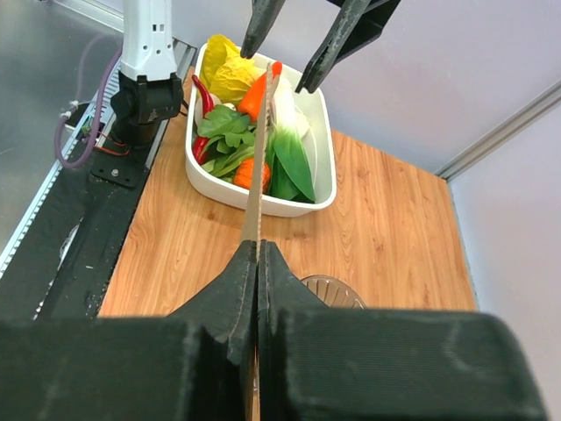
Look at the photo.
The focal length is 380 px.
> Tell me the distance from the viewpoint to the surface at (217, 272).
0.570 m
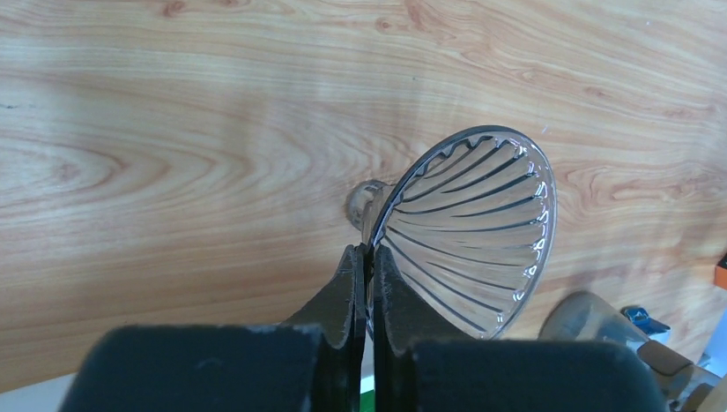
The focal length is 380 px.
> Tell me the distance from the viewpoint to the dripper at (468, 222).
0.190 m
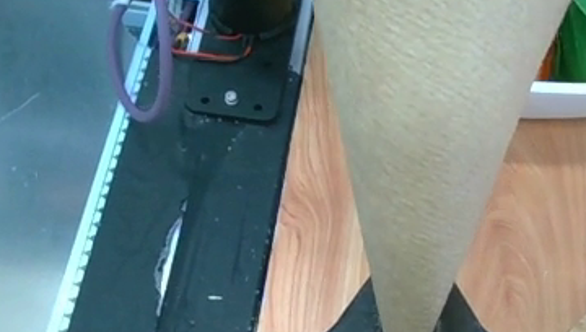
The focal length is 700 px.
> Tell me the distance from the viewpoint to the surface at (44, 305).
0.486 m
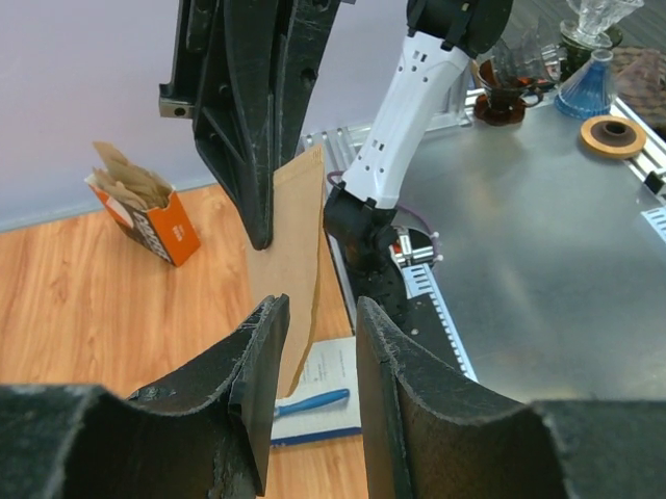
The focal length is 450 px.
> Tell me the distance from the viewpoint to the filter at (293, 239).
0.190 m
